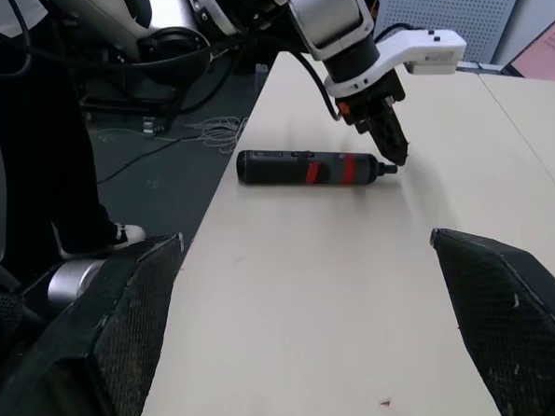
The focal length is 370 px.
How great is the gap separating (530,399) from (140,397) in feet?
0.23

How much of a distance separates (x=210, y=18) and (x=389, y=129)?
0.20 meters

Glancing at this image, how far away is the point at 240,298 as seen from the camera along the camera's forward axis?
0.28 meters

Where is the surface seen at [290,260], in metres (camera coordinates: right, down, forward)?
(0.011, 0.046, 0.317)

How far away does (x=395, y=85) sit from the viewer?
1.141 feet

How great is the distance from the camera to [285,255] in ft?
1.06

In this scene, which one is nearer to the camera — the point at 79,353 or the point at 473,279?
the point at 79,353

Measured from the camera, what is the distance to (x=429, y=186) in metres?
0.42

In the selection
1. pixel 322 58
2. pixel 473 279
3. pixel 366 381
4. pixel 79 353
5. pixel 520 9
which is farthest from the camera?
pixel 520 9

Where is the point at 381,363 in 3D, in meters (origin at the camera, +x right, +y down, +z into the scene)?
(0.071, 0.106, 0.248)

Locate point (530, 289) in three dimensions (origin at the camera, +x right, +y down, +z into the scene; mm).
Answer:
(46, 15, 66)

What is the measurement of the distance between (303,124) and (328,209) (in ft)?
0.57

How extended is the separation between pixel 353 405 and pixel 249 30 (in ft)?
1.05

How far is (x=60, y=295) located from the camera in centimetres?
37.8

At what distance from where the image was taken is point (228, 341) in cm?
25.5

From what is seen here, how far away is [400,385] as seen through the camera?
9.34 inches

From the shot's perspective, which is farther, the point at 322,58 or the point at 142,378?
the point at 322,58

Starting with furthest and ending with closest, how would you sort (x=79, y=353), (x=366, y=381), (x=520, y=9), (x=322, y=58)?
(x=520, y=9)
(x=322, y=58)
(x=366, y=381)
(x=79, y=353)

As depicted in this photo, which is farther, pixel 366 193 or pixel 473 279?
pixel 366 193

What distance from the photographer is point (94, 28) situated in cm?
31.2

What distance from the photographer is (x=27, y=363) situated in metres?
0.05

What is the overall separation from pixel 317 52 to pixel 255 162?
0.13 meters
